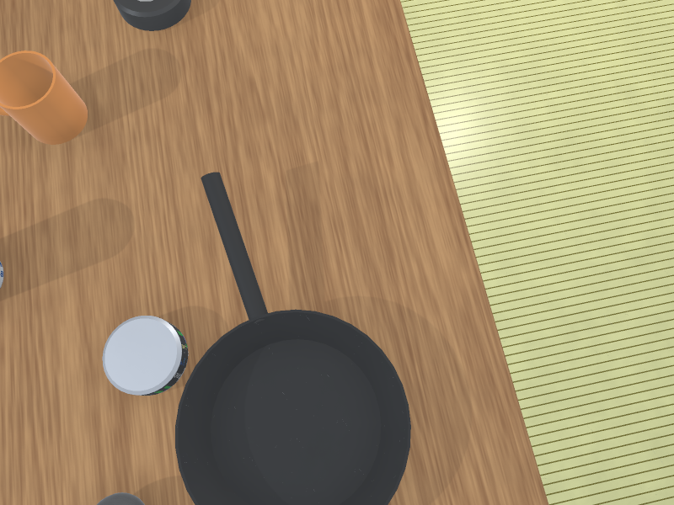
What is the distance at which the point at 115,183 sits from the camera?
0.666 m

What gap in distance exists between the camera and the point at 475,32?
1.460 meters

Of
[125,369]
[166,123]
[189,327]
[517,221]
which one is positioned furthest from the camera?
[517,221]

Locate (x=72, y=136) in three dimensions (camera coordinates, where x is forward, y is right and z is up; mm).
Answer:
(679, -337, 147)

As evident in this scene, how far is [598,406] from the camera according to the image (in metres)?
1.186

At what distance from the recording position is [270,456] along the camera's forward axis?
0.574m

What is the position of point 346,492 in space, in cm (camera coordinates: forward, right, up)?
(56.5, 1.0, -25.4)

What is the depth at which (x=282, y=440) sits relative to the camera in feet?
1.898

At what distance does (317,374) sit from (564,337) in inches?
32.86

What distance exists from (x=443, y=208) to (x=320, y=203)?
0.152m

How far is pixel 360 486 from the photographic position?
0.565 m

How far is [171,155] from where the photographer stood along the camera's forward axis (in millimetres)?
677

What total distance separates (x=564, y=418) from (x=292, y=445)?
829mm

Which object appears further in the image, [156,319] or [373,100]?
[373,100]

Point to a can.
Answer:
(145, 356)

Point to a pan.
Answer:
(289,404)

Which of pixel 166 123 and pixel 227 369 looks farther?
pixel 166 123

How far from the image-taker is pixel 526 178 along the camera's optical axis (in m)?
1.340

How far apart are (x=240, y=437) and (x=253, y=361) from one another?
3.21 inches
